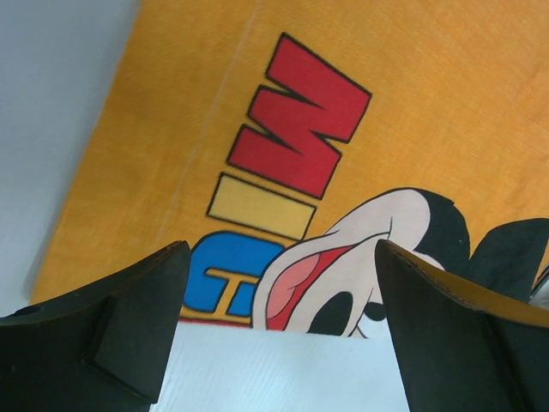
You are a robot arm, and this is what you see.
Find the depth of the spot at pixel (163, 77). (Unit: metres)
approx. 0.156 m
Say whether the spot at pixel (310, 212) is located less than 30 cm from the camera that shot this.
yes
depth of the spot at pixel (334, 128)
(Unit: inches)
approx. 8.3 in
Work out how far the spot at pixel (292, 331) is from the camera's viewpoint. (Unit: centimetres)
approx. 26.3 cm
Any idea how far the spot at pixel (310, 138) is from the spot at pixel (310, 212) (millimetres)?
approx. 50 mm
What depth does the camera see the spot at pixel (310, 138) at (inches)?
approx. 8.1 in
